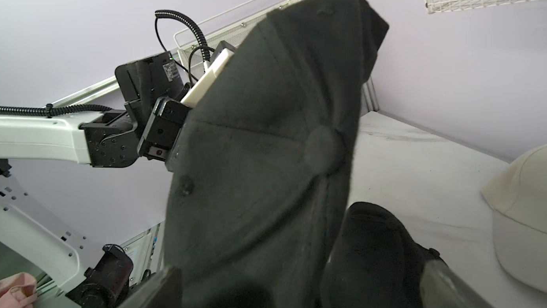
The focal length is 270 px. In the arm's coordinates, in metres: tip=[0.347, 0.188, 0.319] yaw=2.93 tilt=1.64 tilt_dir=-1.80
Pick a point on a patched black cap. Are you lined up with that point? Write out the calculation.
Patched black cap: at (260, 155)
Going straight down, the gripper lands at: (312, 303)
Error right in the image ~ -0.009 m
Error up in the image ~ 0.037 m
Image right, in the arm's axes = (cos(yaw), sin(yaw)) = (cos(2.93), sin(2.93)) = (-0.978, 0.210)
Image up, in the arm's axes = (-sin(yaw), cos(yaw)) = (-0.210, -0.978)
Move = error right * image right + error up * image up = -0.009 * (-0.978, 0.210) + 0.037 * (-0.210, -0.978) = (0.001, -0.038) m
Goal = tip + move = (0.347, 0.188) + (0.001, -0.038) = (0.348, 0.150) m
Length of the move = sqrt(0.001**2 + (-0.038)**2) = 0.038 m
Lined up (within 0.02 m)? 0.038 >= 0.02, so no
